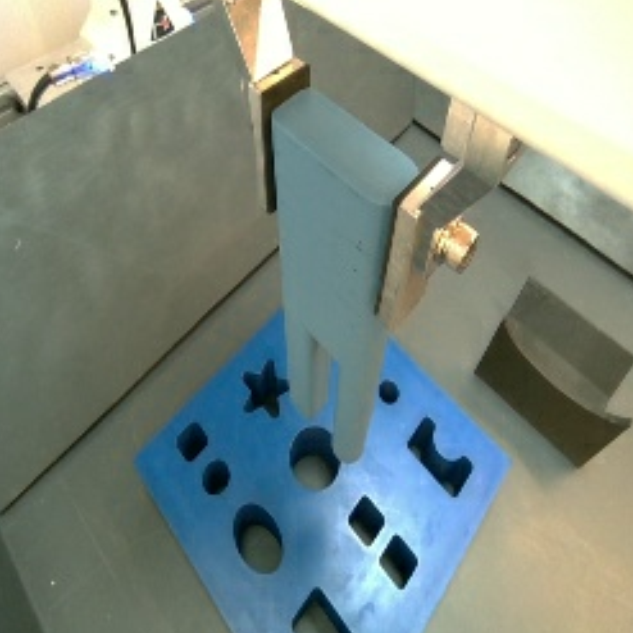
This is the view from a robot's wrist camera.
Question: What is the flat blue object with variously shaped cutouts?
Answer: A shape-sorting or peg board

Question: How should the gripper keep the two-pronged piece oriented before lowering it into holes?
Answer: Upright, with prongs pointing down

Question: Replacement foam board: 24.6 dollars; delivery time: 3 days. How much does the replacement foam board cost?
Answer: 24.6 dollars

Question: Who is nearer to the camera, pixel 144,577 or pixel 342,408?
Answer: pixel 342,408

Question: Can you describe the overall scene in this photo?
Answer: A gripper holds a grey-blue piece with two prongs above a blue board full of cutouts. The board lies on a grey surface next to a grey wall, and a dark block with a curved hollow sits to the right.

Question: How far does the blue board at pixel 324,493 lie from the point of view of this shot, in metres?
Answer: 0.325 m

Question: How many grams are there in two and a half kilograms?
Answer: 2500 grams

